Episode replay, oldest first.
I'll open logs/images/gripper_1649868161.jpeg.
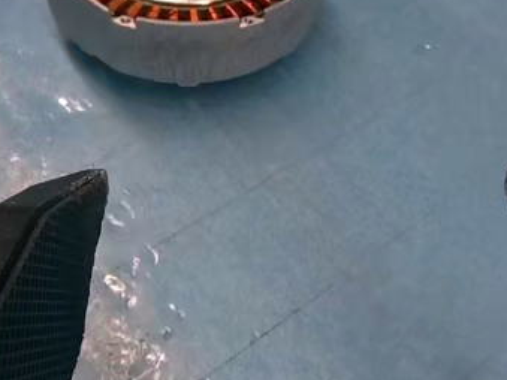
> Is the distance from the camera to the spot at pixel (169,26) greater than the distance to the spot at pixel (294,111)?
Nope.
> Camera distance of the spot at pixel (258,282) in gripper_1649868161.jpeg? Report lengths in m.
Around 0.164 m.
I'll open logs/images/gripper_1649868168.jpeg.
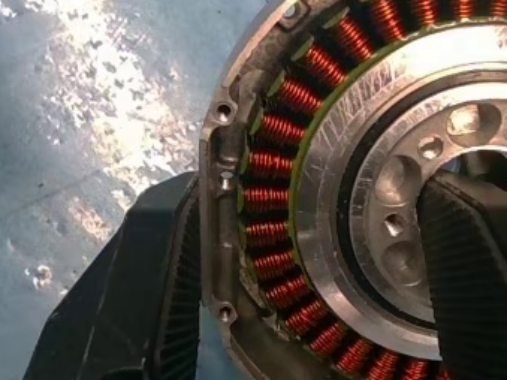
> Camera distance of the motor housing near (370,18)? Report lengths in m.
Around 0.095 m.
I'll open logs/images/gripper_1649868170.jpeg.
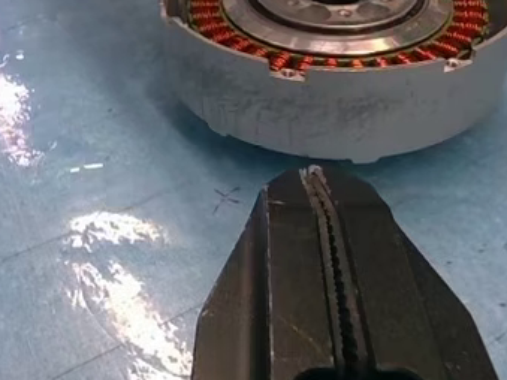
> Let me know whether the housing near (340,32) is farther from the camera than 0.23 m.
Nope.
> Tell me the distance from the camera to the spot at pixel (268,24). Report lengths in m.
Around 0.151 m.
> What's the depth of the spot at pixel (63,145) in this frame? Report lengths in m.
Around 0.163 m.
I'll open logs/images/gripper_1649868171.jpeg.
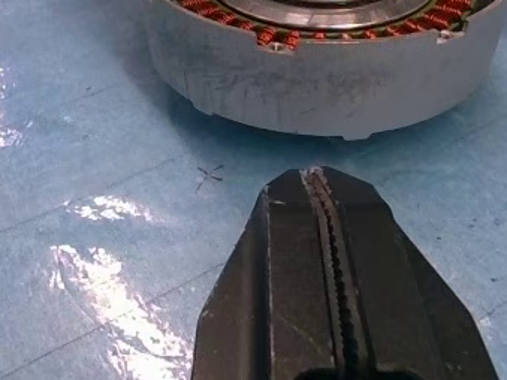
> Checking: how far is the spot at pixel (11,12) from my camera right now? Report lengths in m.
Around 0.196 m.
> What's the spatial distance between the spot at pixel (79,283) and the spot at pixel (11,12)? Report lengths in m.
Around 0.118 m.
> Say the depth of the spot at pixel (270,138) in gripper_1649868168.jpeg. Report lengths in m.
Around 0.101 m.
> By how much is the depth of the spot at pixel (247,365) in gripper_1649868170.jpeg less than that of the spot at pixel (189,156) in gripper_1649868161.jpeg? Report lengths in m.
0.119 m.
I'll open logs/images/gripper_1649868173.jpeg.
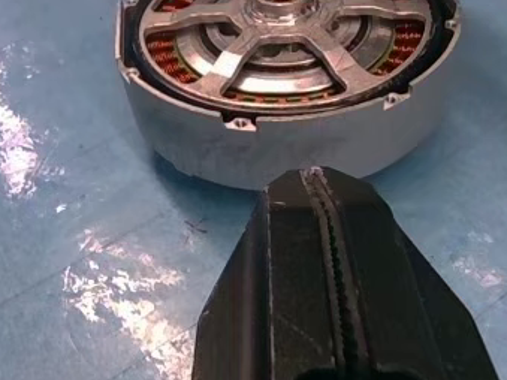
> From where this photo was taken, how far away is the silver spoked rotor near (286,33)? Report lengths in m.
Around 0.156 m.
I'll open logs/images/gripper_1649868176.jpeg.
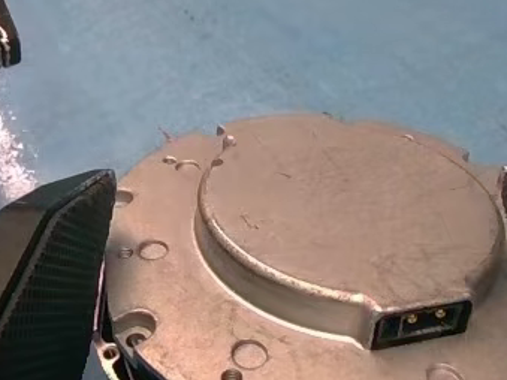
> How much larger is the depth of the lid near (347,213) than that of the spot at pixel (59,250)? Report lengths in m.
Around 0.022 m.
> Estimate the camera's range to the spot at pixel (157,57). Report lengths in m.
Around 0.260 m.
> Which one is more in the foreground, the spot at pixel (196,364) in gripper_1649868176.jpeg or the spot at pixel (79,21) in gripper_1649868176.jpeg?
The spot at pixel (196,364) in gripper_1649868176.jpeg.
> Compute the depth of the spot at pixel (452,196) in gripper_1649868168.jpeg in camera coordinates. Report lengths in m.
Around 0.090 m.
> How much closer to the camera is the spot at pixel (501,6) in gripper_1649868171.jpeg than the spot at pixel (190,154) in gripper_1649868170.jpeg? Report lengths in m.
0.030 m.
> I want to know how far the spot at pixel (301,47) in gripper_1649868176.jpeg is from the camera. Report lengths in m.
Around 0.260 m.
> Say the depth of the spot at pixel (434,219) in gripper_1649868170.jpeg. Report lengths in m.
Around 0.142 m.
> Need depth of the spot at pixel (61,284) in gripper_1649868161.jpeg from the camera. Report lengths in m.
Around 0.082 m.
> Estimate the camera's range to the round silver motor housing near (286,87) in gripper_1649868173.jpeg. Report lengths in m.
Around 0.149 m.
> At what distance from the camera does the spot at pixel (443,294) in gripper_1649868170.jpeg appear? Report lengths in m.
Around 0.072 m.
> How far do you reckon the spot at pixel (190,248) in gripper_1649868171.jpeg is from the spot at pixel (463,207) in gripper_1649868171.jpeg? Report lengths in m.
Around 0.062 m.
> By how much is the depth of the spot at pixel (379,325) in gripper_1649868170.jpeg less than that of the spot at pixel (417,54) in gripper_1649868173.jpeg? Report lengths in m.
0.084 m.
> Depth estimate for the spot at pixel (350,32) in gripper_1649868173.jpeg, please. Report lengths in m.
Around 0.162 m.
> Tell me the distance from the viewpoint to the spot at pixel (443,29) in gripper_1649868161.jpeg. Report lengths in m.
Around 0.223 m.
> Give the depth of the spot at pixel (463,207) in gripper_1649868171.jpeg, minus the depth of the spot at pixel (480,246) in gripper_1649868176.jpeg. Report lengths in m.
0.043 m.
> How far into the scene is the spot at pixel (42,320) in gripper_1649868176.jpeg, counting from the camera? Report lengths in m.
Around 0.073 m.
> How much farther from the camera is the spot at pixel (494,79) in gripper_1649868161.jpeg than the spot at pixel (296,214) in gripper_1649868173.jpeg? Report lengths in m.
0.131 m.
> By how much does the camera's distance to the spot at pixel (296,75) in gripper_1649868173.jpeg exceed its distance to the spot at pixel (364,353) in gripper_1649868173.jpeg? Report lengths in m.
Around 0.089 m.
